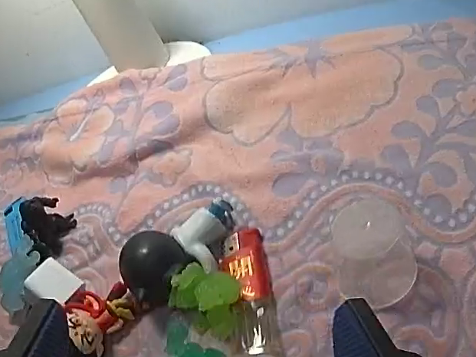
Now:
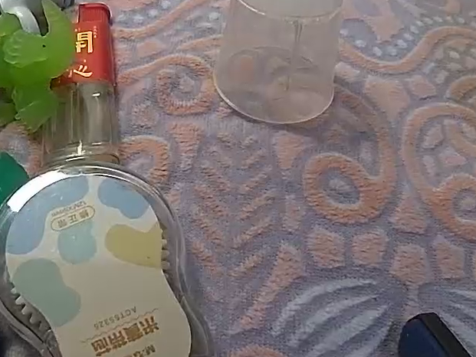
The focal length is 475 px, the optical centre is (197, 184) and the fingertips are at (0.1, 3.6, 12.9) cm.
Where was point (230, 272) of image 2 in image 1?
out of view
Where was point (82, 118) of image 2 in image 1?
[253, 324]
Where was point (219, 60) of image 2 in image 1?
[337, 264]
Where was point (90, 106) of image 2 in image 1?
[257, 317]
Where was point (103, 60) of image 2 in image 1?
[261, 280]
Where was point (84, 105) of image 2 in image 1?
[254, 315]
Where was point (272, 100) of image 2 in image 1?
[374, 289]
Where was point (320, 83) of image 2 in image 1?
[407, 267]
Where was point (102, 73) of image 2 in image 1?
[262, 292]
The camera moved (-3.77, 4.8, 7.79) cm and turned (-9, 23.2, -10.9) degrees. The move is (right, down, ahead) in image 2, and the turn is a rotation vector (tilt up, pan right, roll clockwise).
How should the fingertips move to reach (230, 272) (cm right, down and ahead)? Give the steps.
In image 1: out of view, so can't triangulate
Depth by eye ~ 11.6 cm
Right of the camera = (x - centre x) * depth / focal length = (230 - 197) * 11.6 / 475 = 0.8 cm
Down from the camera = (y - centre y) * depth / focal length = (272 - 184) * 11.6 / 475 = 2.1 cm
From the fingertips = (right, down, depth) - fingertips = (0.8, 2.1, 11.6) - (0.1, 3.6, 12.9) = (0.7, -1.5, -1.3) cm
Between the fingers? maybe
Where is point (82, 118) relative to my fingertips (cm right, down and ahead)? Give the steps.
In image 1: (253, 324)
Lens distortion: too large to triangulate
Depth by eye ~ 13.5 cm
Right of the camera ~ -3.4 cm
Down from the camera ~ -2.0 cm
From the fingertips = (right, down, depth) - fingertips = (-3.4, -2.0, 13.5) - (0.1, 3.6, 12.9) = (-3.5, -5.6, 0.6) cm
Between the fingers? no
